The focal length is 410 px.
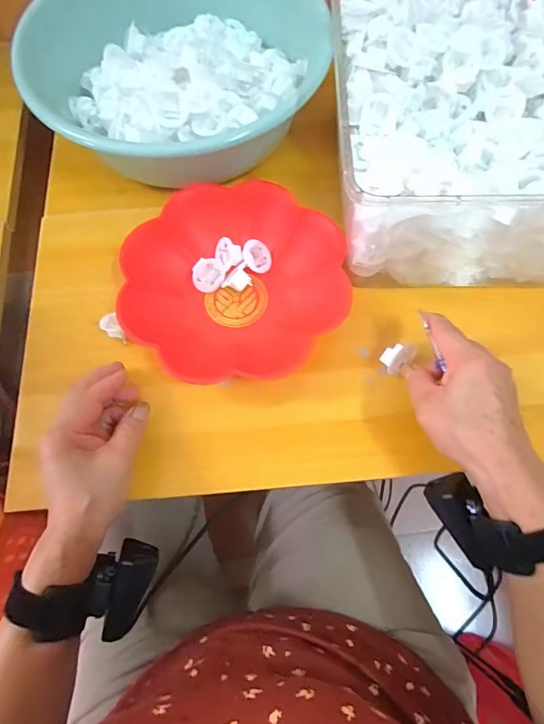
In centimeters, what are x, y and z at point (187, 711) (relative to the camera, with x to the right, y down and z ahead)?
(-4.2, 17.3, 20.5)

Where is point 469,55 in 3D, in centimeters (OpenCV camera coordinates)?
(18.0, -28.0, 37.8)

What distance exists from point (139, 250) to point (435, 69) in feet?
1.04

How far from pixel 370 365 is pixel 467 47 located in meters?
0.30

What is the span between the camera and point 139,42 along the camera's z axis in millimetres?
438

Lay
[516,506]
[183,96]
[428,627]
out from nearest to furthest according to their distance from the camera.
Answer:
[516,506] → [183,96] → [428,627]

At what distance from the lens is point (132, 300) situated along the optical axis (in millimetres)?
371

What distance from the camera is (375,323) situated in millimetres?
394

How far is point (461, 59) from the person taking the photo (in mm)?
379

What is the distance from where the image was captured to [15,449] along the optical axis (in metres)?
0.36

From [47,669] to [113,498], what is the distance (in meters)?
0.11

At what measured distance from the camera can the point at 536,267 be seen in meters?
0.38

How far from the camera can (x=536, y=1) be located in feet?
1.28

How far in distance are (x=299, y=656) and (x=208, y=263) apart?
1.096 ft

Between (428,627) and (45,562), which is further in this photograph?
(428,627)

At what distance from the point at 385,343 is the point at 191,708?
0.979 feet

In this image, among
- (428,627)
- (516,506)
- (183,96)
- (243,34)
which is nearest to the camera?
(516,506)

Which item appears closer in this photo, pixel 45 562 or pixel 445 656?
pixel 45 562

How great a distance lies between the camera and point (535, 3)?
1.285 ft

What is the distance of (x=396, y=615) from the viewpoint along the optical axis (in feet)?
1.32

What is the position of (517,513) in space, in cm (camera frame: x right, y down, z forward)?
(15.3, 9.5, 25.9)

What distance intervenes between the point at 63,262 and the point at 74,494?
0.26m
